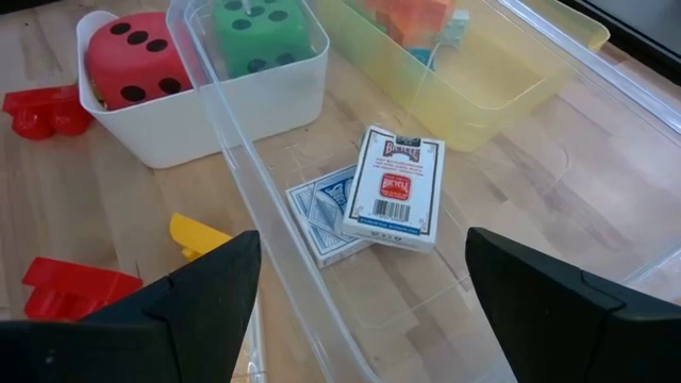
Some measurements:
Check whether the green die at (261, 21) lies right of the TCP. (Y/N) N.
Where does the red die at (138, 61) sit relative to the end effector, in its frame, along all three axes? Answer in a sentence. The fingertips will meet the red die at (138, 61) after a gripper-frame move of 16.8 centimetres left, 5.6 centimetres up and 19.1 centimetres forward.
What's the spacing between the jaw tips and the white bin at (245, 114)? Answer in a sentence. The Euclidean distance from the gripper fingertips to the white bin is 22.3 centimetres.
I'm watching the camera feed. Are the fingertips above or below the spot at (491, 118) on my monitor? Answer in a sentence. In the camera image, the fingertips are below the spot at (491, 118).
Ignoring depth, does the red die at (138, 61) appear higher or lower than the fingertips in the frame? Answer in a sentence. In the frame, the red die at (138, 61) appears higher than the fingertips.
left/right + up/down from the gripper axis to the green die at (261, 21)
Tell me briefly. It's 7.8 centimetres left and 8.8 centimetres up.
